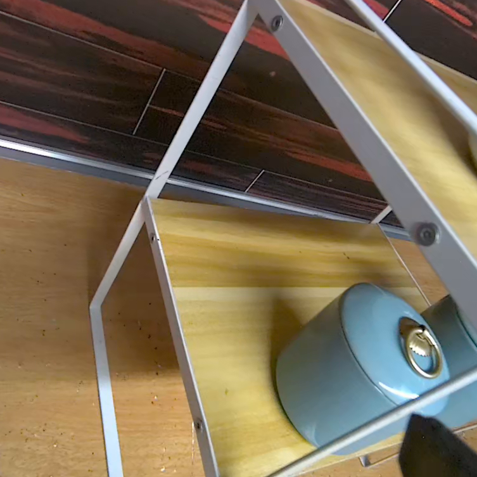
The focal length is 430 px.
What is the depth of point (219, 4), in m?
0.45
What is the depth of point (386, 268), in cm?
43.9
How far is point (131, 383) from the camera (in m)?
0.41
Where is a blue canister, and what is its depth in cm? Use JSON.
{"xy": [362, 360], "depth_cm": 22.6}
